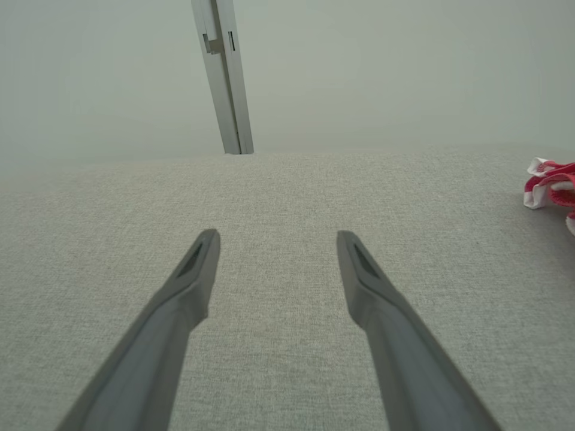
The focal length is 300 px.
Point [226, 22] — depth in mm? Format: JSON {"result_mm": 570}
Can you measure point [109, 294] to point [127, 287] in mm? Format: JSON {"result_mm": 13}
What's the distance to point [0, 222] from the camera position in mm? Format: JSON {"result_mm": 309}
From where this photo was taken, how far away is point [109, 294] in mm? Format: JSON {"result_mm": 215}
